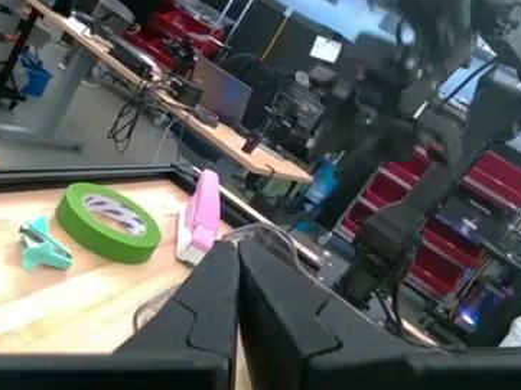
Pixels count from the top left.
Someone told to hand over the left one of the green tape roll located at x=127, y=246 and the teal staple remover located at x=44, y=250, as seen in this photo, gives the green tape roll located at x=127, y=246. Was that wrong?
yes
Looking from the camera, should the label 'the green tape roll located at x=127, y=246 is on the right of the teal staple remover located at x=44, y=250' be rejected?
no
